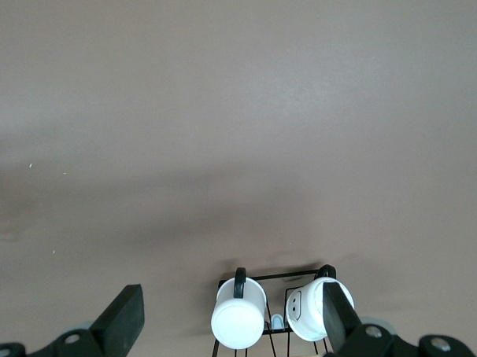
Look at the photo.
In the approach direction, what's the distance between the fingertips and the cup seen at (240, 306) in cm? Digits only.
30.6
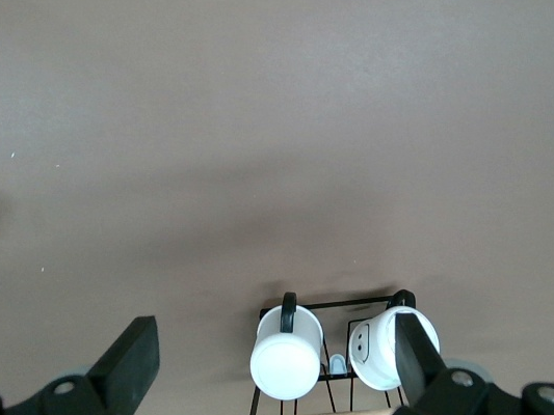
In the approach direction, what's the distance between the fingertips and the cup seen at (288, 343) in cm? Digits only.
30.6
